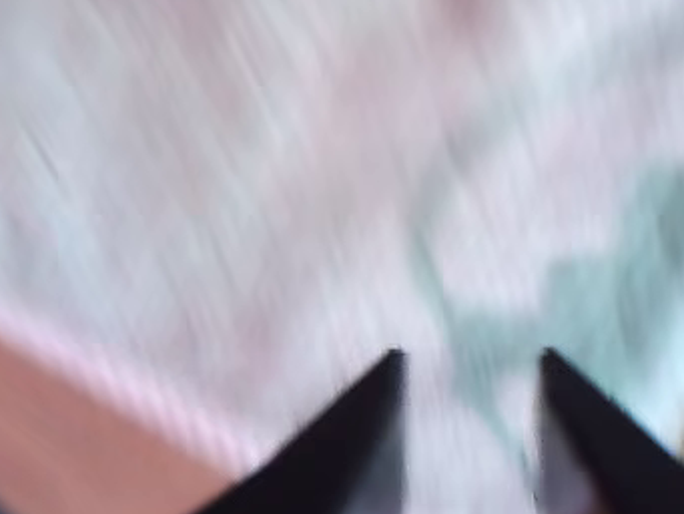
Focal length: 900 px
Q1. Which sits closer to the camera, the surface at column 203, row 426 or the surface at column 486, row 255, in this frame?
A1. That's the surface at column 486, row 255.

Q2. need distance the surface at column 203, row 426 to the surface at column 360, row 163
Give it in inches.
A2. That's roughly 2.8 inches.

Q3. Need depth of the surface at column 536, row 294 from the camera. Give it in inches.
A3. It's roughly 6.9 inches from the lens.

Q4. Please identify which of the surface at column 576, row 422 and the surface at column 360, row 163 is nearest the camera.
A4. The nearer one is the surface at column 576, row 422.

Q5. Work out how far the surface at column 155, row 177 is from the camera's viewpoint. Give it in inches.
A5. Roughly 7.9 inches from the viewpoint.

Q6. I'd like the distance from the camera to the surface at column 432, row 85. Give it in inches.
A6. Roughly 6.8 inches from the viewpoint.

